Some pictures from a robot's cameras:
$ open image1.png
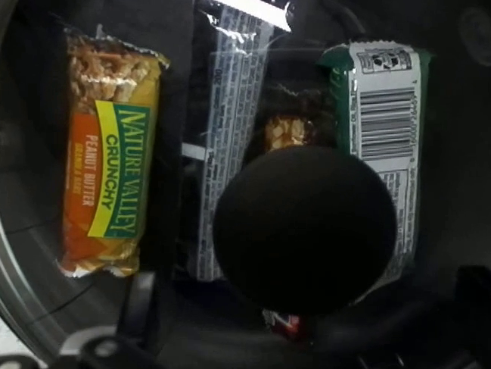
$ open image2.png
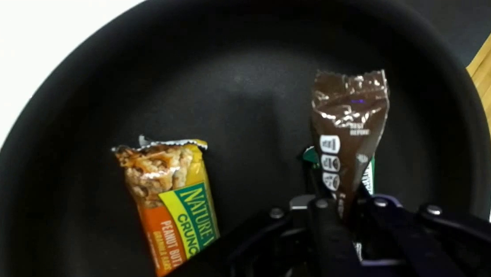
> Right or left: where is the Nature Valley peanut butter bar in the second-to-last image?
left
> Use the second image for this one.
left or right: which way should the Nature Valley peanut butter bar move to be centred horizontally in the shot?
left
